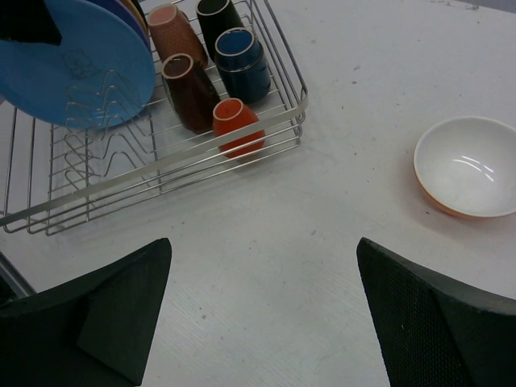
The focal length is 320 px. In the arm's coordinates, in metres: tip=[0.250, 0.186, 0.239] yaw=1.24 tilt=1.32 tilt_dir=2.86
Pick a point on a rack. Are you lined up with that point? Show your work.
Rack: at (95, 173)
Going straight down, the gripper lands at: (305, 300)
Gap right in the picture ≈ -0.308 m
Gap up in the picture ≈ 0.190 m
Picture right, in the arm's axes = (cos(yaw), sin(yaw)) = (cos(1.24), sin(1.24)) = (0.325, 0.946)
Picture up, in the arm's axes = (-sin(yaw), cos(yaw)) = (-0.946, 0.325)
Move = gap right · picture right + gap up · picture up = -0.308 · (0.325, 0.946) + 0.190 · (-0.946, 0.325) = (-0.280, -0.230) m
New position = tip + move = (0.250, 0.186) + (-0.280, -0.230) = (-0.030, -0.044) m
Length of the move = √((-0.280)² + (-0.230)²) = 0.362 m
Lined up (within 0.02 m)? 0.362 ≥ 0.02, so no
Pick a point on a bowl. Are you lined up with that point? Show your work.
Bowl: at (464, 156)
Going straight down, the gripper lands at: (305, 300)
Gap right in the picture ≈ 0.190 m
Gap up in the picture ≈ 0.147 m
Picture right, in the arm's axes = (cos(yaw), sin(yaw)) = (cos(1.24), sin(1.24)) = (0.325, 0.946)
Picture up, in the arm's axes = (-sin(yaw), cos(yaw)) = (-0.946, 0.325)
Move = gap right · picture right + gap up · picture up = 0.190 · (0.325, 0.946) + 0.147 · (-0.946, 0.325) = (-0.077, 0.228) m
New position = tip + move = (0.250, 0.186) + (-0.077, 0.228) = (0.173, 0.414) m
Length of the move = √((-0.077)² + 0.228²) = 0.241 m
Lined up (within 0.02 m)? 0.241 ≥ 0.02, so no
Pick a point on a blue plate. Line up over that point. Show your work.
Blue plate: at (101, 68)
Going straight down, the gripper lands at: (305, 300)
Gap right in the picture ≈ -0.256 m
Gap up in the picture ≈ 0.300 m
Picture right, in the arm's axes = (cos(yaw), sin(yaw)) = (cos(1.24), sin(1.24)) = (0.325, 0.946)
Picture up, in the arm's axes = (-sin(yaw), cos(yaw)) = (-0.946, 0.325)
Move = gap right · picture right + gap up · picture up = -0.256 · (0.325, 0.946) + 0.300 · (-0.946, 0.325) = (-0.367, -0.145) m
New position = tip + move = (0.250, 0.186) + (-0.367, -0.145) = (-0.117, 0.041) m
Length of the move = √((-0.367)² + (-0.145)²) = 0.395 m
Lined up to begin with (within 0.02 m)? 0.395 ≥ 0.02, so no
